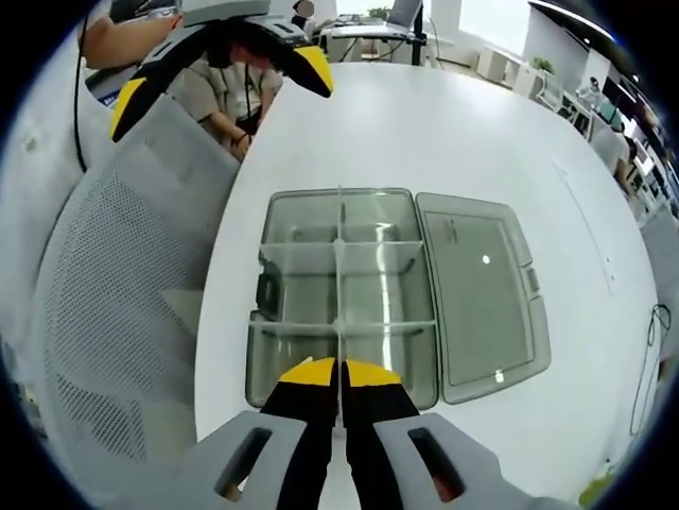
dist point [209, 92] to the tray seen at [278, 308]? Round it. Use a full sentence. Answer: The real-world distance between point [209, 92] and the tray seen at [278, 308] is approximately 0.89 meters.
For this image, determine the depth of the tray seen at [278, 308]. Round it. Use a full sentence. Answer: The camera is separated from the tray seen at [278, 308] by 0.17 meters.
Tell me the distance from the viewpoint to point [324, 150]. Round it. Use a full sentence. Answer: Point [324, 150] sits 0.27 meters from the camera.
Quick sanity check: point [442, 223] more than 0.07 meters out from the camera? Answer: Yes
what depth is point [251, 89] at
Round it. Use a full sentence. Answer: Relative to the camera, point [251, 89] sits at a depth of 0.71 meters.
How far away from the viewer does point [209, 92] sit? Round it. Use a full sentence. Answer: In camera coordinates, point [209, 92] has a depth of 0.56 meters.
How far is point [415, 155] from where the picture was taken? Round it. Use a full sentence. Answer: Point [415, 155] has a depth from the camera of 0.26 meters.
